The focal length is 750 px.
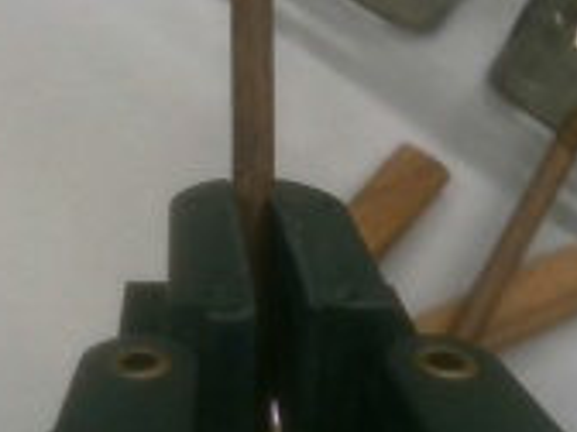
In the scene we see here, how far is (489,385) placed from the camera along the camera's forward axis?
0.07 metres

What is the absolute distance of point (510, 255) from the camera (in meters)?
0.19

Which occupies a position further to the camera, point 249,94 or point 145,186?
point 145,186

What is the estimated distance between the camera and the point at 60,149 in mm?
202

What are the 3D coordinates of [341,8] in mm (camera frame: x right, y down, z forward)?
(16, -65, 237)

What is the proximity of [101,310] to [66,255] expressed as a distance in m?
0.02

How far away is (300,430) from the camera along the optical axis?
75mm

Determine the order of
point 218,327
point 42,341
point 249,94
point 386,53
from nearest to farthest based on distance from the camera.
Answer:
1. point 218,327
2. point 249,94
3. point 42,341
4. point 386,53

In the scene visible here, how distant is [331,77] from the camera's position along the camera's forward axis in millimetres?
225

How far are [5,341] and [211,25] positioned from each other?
0.371 feet

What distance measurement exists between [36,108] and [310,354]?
0.16m

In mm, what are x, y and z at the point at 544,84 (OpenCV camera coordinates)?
(68, -36, 212)

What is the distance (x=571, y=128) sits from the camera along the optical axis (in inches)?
7.94

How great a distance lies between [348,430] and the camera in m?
0.07

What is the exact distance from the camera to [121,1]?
22.8 centimetres

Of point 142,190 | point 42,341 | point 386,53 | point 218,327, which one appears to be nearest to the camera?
point 218,327

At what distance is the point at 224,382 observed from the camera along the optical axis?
7.0 centimetres

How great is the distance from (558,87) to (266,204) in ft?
0.48

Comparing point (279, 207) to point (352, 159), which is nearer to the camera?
point (279, 207)

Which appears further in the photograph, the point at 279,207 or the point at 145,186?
the point at 145,186

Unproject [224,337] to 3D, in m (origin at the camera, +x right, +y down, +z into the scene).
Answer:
(-0.006, 0.011, 0.069)

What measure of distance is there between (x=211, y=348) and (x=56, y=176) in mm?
143

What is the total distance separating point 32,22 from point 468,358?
192 mm
